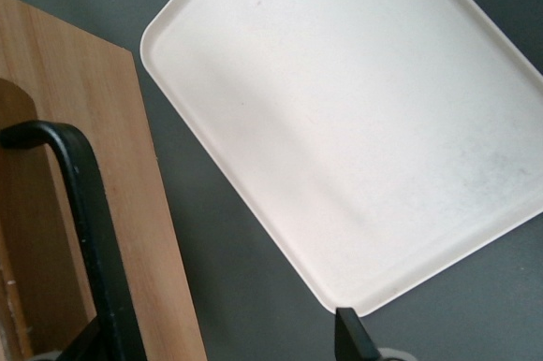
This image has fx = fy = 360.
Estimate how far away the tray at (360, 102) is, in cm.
32.0
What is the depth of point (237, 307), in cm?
41.1
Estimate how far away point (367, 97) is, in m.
0.338
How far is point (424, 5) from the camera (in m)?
0.313
